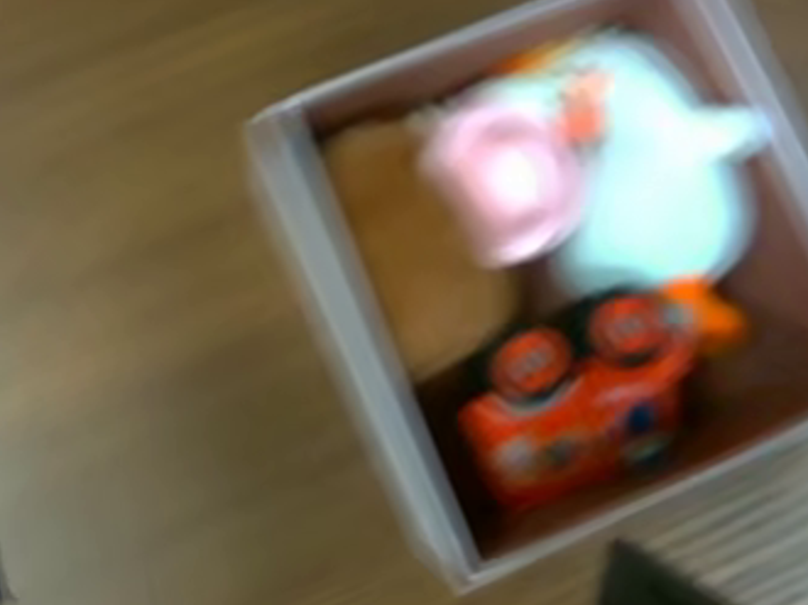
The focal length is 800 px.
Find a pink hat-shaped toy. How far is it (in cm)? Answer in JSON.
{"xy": [500, 162], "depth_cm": 32.5}
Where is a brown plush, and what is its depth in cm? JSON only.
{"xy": [444, 297], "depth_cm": 30.8}
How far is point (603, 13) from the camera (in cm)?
34.8
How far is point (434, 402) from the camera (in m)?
0.36
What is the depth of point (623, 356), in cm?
32.0
